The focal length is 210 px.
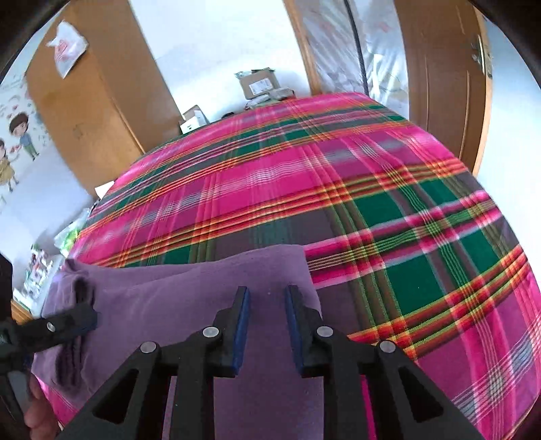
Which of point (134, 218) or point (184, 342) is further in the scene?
point (134, 218)

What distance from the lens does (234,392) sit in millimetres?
94

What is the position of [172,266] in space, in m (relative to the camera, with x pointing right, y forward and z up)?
(-0.083, 0.165, -0.025)

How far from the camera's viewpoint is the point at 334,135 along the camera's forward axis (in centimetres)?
26.6

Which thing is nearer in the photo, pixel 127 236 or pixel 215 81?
pixel 127 236

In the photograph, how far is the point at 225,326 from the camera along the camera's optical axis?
8.3 centimetres

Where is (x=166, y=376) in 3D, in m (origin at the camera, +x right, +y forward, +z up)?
(-0.040, 0.061, -0.055)

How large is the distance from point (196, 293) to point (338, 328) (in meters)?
0.096

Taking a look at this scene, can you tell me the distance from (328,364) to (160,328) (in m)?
0.120

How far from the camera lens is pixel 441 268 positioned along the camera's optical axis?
11.0cm

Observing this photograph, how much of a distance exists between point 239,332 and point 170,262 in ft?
0.466

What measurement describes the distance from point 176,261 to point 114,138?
1178 millimetres

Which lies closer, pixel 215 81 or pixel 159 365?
pixel 159 365

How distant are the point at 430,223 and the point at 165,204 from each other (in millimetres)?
323

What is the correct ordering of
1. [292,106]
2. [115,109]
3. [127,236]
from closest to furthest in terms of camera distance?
[127,236]
[292,106]
[115,109]

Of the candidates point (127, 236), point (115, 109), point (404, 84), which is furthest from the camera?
point (404, 84)

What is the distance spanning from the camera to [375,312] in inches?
4.42

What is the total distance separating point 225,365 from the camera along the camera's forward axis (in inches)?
2.50

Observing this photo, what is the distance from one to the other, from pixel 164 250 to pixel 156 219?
77 millimetres

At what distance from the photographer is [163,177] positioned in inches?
13.65

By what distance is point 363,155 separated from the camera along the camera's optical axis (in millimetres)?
215

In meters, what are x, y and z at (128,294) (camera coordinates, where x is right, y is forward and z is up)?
(-0.126, 0.151, -0.051)

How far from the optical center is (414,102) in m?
1.046
